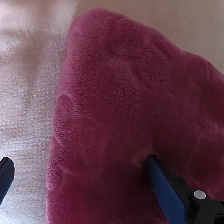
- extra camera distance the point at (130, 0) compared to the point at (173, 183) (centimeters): 11.1
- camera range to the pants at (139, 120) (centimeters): 10.8
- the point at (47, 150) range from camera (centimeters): 14.4
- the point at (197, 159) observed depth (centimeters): 11.9
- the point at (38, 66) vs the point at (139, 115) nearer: point at (139, 115)
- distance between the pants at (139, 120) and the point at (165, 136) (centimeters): 2.3
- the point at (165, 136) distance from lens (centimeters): 11.4
